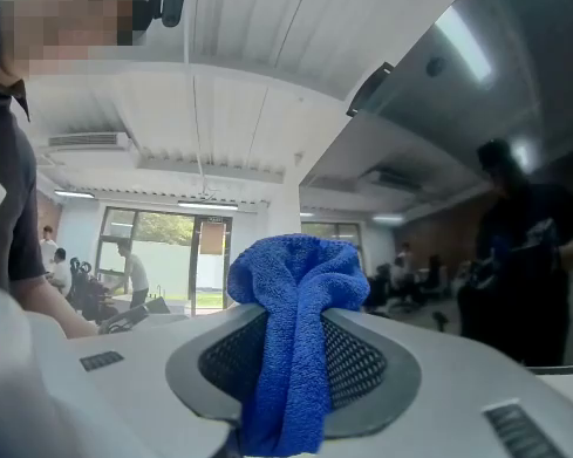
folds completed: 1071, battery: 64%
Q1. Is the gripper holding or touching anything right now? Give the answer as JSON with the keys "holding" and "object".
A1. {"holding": true, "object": "blue towel"}

Q2. Distance of the surface at <272, 380> from the lens in cm? No need to be exact.
A2. Roughly 9cm

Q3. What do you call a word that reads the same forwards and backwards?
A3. A palindrome

Q4. What is the distance between the camera and the surface at <309, 241> in cm? No need to be exact.
A4. Roughly 12cm

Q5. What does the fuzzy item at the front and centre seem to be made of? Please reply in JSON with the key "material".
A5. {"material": "terry fabric"}

Q6. So how far away from us is the cloth near <292, 325> in this picture in cm? No need to be exact.
A6. Roughly 10cm

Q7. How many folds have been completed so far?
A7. 1071 folds

Q8. How far off is the surface at <229, 236> from whoever took this picture in cm? No need to be exact.
A8. Roughly 397cm

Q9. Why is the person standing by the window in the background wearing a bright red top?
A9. The top on the person by the window is actually white or pale, not bright red.

